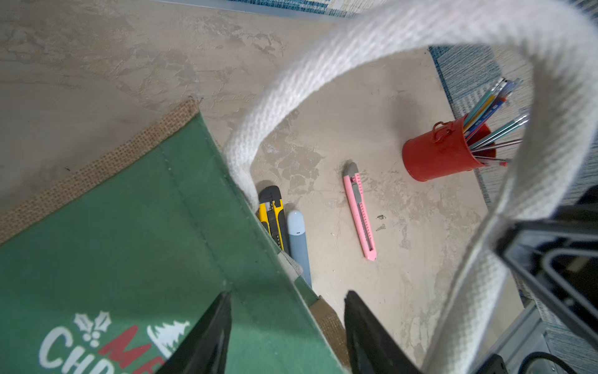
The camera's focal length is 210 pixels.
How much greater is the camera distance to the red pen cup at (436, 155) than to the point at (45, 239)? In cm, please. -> roughly 28.9 cm
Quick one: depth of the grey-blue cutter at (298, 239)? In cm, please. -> roughly 30.3 cm
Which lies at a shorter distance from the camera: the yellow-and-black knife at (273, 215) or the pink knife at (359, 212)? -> the yellow-and-black knife
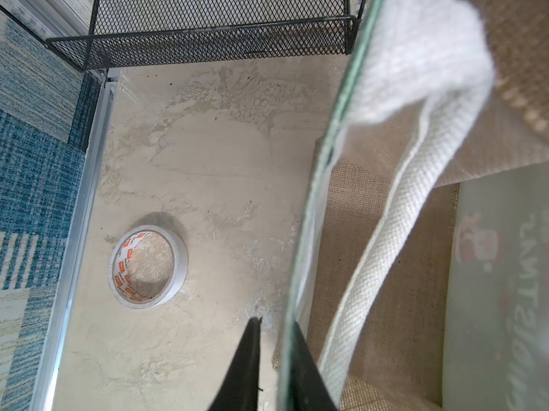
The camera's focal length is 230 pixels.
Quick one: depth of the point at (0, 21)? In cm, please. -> roughly 27.1 cm
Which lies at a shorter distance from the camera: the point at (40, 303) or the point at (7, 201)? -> the point at (7, 201)
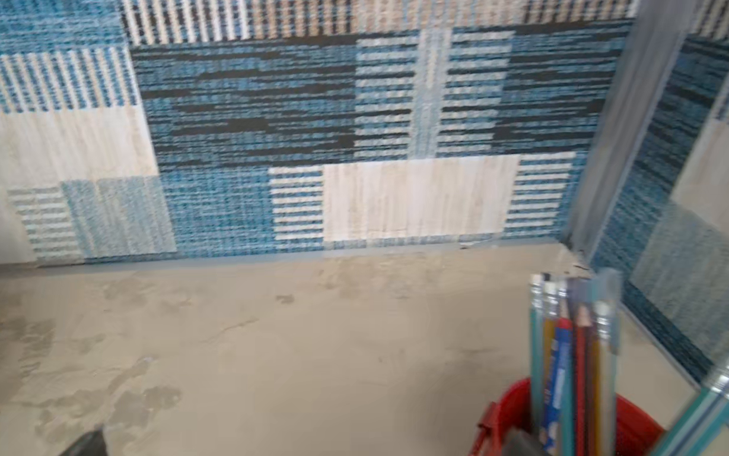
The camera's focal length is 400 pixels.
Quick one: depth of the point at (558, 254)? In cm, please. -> roughly 55.4 cm
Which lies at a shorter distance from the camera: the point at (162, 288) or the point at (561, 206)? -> the point at (162, 288)
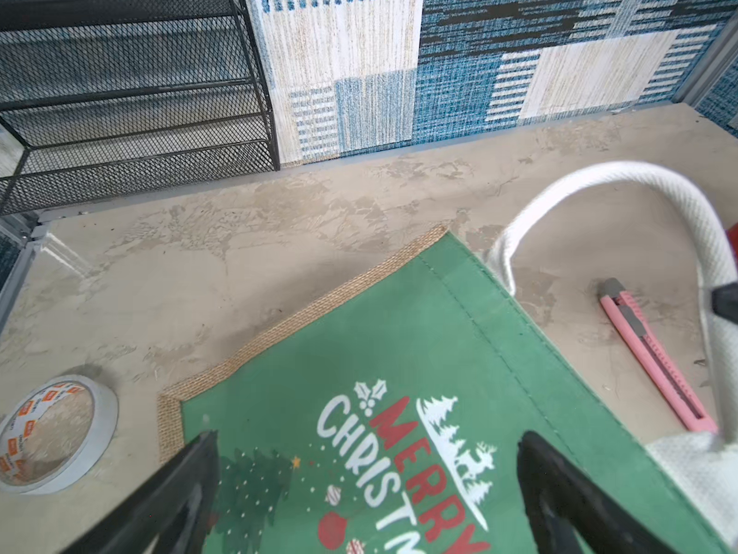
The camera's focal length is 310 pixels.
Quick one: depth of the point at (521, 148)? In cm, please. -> roughly 50.8 cm
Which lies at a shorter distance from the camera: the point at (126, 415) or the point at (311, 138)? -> the point at (126, 415)
